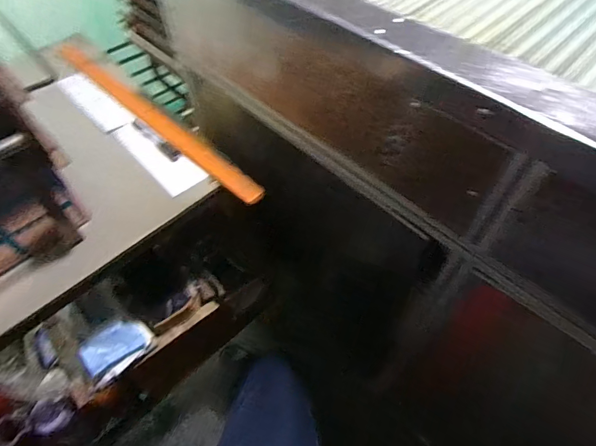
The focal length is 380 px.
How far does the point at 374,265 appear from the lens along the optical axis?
1003mm

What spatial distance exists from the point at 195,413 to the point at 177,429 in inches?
2.34

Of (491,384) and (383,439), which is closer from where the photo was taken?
(491,384)

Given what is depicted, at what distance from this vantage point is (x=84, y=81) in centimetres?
72.1

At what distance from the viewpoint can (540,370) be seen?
78.2 cm

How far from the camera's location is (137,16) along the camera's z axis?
952mm

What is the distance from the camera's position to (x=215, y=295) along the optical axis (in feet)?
2.359

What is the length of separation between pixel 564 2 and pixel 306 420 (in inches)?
26.83

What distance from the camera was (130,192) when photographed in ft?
1.873

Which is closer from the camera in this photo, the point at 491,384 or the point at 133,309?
the point at 133,309

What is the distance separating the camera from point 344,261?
1.003 m

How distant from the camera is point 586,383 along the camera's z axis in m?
0.703

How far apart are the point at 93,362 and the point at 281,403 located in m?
0.314

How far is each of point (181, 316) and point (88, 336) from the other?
0.149 meters

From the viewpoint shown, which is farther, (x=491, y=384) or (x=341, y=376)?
(x=341, y=376)

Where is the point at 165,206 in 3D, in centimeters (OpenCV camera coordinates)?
(-19.3, -2.4, 55.9)

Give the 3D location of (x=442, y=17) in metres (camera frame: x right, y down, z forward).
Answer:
(0.146, -0.208, 0.385)

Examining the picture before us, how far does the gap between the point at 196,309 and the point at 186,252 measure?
0.112 meters

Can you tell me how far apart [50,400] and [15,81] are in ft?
1.951

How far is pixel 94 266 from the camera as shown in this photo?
1.658 ft

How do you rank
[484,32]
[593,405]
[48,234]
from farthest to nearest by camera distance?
[593,405]
[48,234]
[484,32]

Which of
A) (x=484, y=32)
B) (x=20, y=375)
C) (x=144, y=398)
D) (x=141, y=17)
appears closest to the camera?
(x=484, y=32)

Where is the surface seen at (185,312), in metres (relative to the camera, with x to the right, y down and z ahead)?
(-0.206, 0.163, 0.701)
